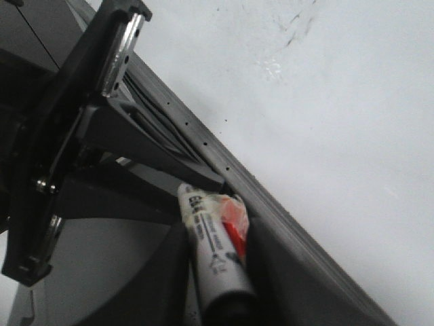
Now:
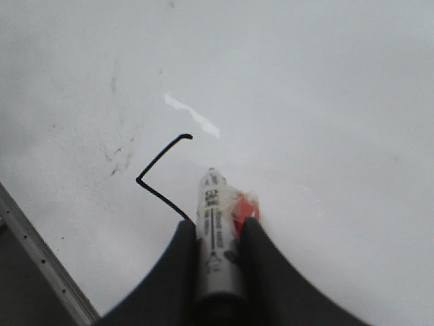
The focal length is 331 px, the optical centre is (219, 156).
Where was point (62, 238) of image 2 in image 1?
[226, 120]
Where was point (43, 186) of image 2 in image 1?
[206, 72]
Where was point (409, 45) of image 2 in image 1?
out of view
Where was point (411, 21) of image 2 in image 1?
out of view
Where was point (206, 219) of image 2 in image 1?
moved
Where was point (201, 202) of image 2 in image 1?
moved
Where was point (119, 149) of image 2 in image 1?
[297, 16]
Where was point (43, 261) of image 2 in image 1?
[205, 144]
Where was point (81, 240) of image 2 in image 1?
[248, 118]
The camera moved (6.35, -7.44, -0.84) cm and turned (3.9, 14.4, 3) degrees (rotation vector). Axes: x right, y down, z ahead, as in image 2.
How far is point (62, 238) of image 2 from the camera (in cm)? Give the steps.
Match in image 1: (226, 120)
Lens distortion: small
Without the rotation = (226, 120) rotated by (-3.9, -14.4, -3) degrees = (140, 144)
Disparity in y = 144 - 238 = -94 px
Pixels from centre = 144 - 156 = -12 px
Depth = (focal length · move down - pixels from centre · move ahead) / disparity = (331 · (-7.44) - (-12) · (-0.84)) / (-94) = (-2462.64 - 10.08) / (-94) = -2472.72 / (-94) = 26.3 cm
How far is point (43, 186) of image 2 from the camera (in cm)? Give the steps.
Match in image 1: (206, 72)
Lens distortion: small
Without the rotation = (206, 72) rotated by (-3.9, -14.4, -3) degrees = (117, 96)
Disparity in y = 96 - 186 = -90 px
Pixels from centre = 96 - 156 = -60 px
Depth = (focal length · move down - pixels from centre · move ahead) / disparity = (331 · (-7.44) - (-60) · (-0.84)) / (-90) = (-2462.64 - 50.4) / (-90) = -2513.04 / (-90) = 27.9 cm
